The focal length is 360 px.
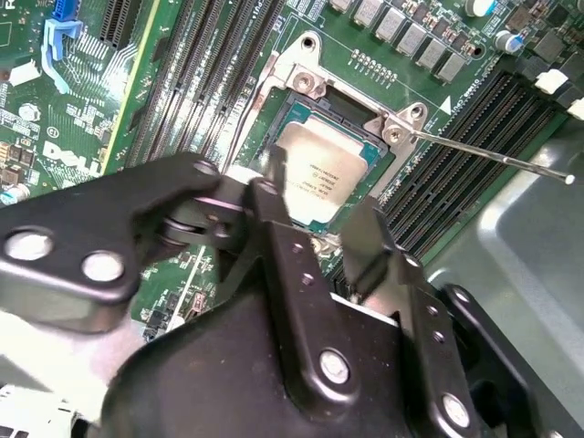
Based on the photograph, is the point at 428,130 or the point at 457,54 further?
the point at 428,130

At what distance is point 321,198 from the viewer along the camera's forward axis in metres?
0.17

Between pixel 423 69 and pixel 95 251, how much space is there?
0.14 m

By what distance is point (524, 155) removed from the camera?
171mm

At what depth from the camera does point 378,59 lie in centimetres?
14.8

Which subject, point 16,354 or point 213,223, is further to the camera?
point 213,223

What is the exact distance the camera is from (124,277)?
6.3cm

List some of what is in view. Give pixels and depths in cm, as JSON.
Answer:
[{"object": "cpu", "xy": [322, 176], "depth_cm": 16.7}]

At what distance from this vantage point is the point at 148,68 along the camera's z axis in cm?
13.0

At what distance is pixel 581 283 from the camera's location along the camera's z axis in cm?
13.5

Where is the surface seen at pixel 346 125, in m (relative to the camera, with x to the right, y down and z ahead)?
(0.024, -0.040, 0.158)

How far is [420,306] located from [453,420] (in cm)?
3.3

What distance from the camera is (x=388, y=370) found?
0.08 m

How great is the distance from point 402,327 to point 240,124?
11.0cm

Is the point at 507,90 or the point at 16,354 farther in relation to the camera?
the point at 507,90

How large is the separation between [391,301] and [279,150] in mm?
74

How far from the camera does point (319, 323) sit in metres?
0.07

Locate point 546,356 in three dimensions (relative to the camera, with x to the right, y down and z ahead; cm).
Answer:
(9.5, 5.2, 13.3)
